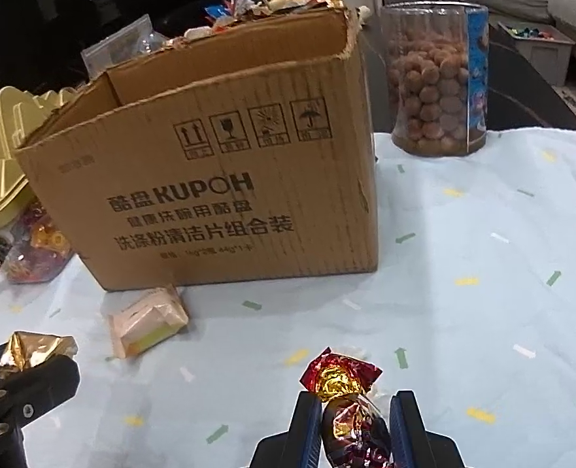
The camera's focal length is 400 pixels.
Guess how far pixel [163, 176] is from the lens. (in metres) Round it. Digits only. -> 0.23
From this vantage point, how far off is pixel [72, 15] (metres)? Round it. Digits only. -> 1.38
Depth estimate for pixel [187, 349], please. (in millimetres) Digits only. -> 259
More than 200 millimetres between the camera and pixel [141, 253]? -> Yes
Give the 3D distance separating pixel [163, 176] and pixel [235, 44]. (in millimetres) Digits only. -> 150
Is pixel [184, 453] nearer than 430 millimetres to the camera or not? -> Yes
